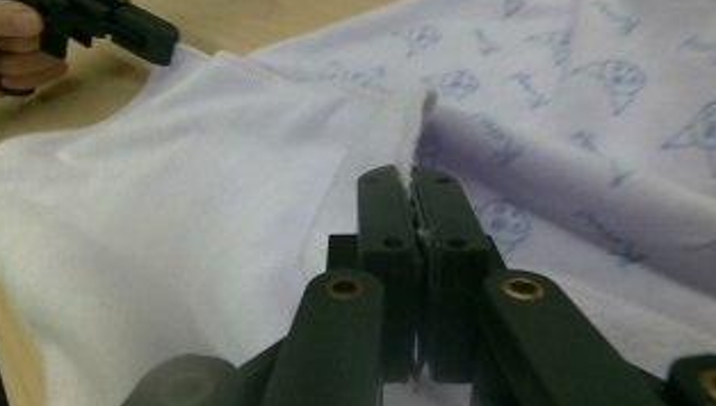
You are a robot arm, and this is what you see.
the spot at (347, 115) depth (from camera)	26 centimetres
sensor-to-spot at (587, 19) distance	25 centimetres
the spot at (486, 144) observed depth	19 centimetres
